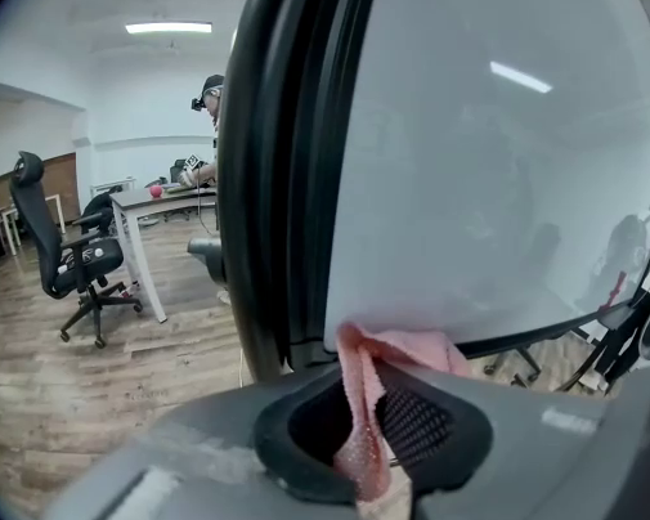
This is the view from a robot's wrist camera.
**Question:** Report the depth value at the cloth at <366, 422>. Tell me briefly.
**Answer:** 8.4 centimetres or so.

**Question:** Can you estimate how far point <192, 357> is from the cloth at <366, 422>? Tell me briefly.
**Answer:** Roughly 122.6 centimetres in a straight line.

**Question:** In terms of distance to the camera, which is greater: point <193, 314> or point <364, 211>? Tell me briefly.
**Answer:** Probably point <193, 314>.

